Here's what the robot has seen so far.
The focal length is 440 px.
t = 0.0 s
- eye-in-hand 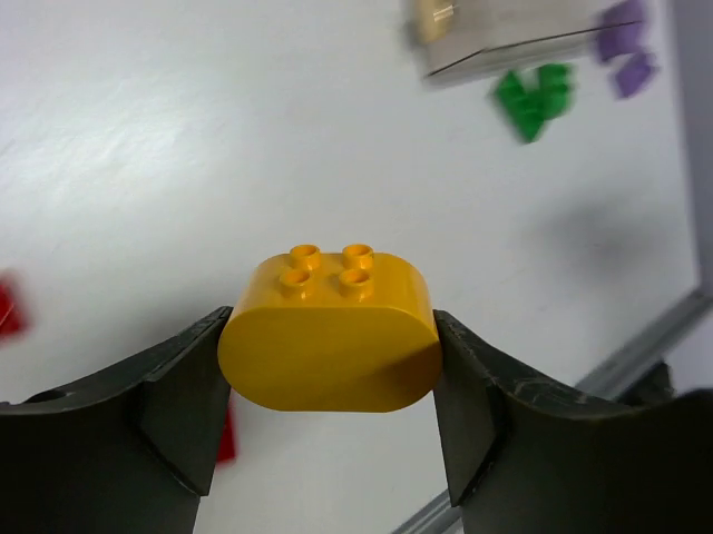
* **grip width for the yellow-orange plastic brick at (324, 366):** 6 cm
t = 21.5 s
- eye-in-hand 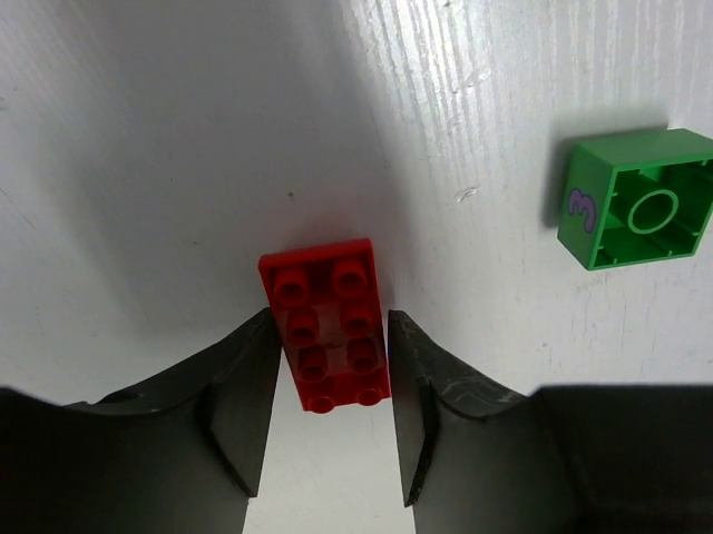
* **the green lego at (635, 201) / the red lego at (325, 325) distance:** 9 cm
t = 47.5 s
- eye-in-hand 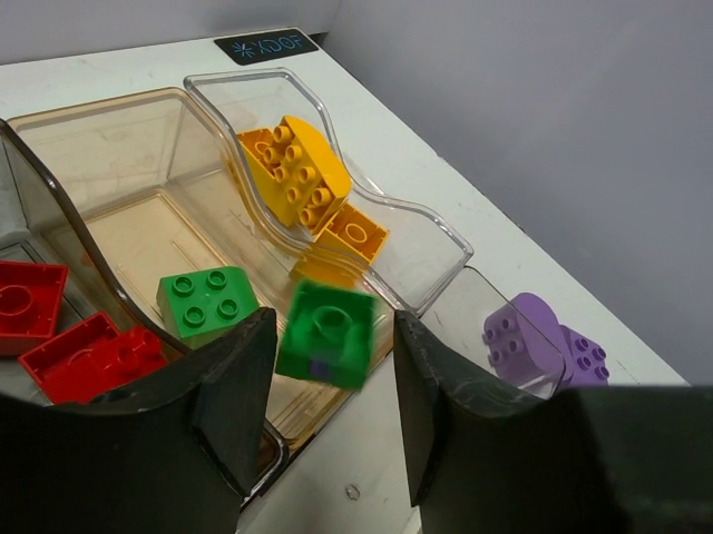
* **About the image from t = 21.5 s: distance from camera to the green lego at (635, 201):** 11 cm
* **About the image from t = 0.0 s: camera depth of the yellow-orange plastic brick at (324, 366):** 12 cm
